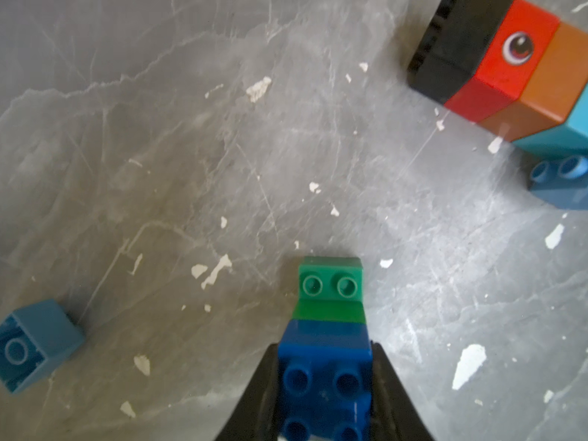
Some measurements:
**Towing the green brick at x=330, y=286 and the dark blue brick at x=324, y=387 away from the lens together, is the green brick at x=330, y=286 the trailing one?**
No

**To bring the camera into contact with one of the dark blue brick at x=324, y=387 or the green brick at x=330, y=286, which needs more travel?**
The green brick

